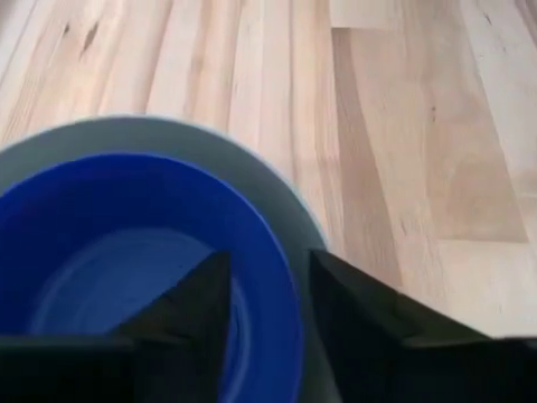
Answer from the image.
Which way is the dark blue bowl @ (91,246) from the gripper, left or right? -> left
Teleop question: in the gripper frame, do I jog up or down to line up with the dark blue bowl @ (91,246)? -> down
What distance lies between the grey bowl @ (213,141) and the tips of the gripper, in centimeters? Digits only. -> 7.6
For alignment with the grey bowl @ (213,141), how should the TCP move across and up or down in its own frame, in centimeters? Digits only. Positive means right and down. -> (-2.2, -2.6)
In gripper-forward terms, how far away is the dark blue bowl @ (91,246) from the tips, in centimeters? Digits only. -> 6.3
